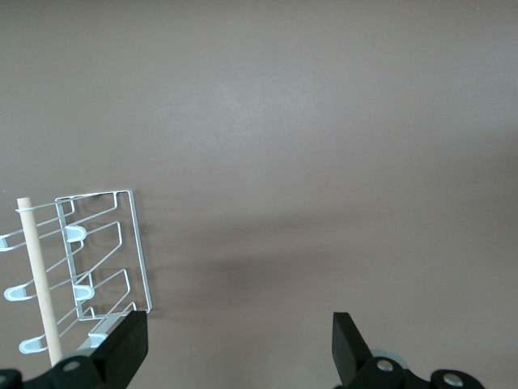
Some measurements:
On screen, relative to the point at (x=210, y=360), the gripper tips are higher.
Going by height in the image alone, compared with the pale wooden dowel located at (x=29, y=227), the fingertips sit lower.
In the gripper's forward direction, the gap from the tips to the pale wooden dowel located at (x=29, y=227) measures 8.4 in.
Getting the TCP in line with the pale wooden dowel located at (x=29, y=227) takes 10.7 in to the left and 0.3 in up.
